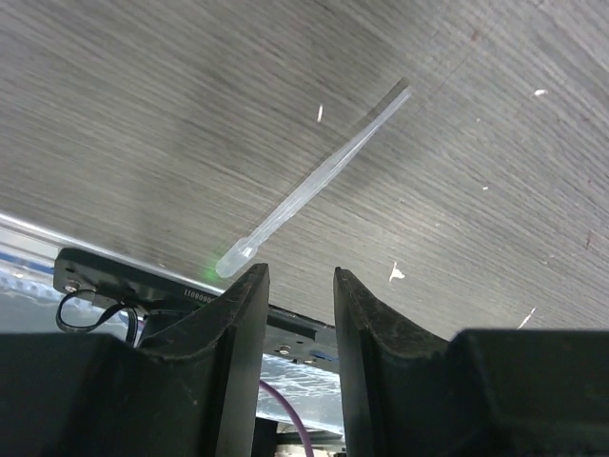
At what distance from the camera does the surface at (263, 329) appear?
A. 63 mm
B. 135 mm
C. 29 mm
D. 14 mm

B

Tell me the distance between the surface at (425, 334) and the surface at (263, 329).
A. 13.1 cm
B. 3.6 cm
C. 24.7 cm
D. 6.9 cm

D

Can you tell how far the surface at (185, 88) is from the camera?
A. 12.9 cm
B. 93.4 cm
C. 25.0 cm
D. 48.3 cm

A

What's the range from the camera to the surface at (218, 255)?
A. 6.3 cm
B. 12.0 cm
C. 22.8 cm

C

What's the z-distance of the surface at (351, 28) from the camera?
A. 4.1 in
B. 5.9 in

A

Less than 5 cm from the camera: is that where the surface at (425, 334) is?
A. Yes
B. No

B

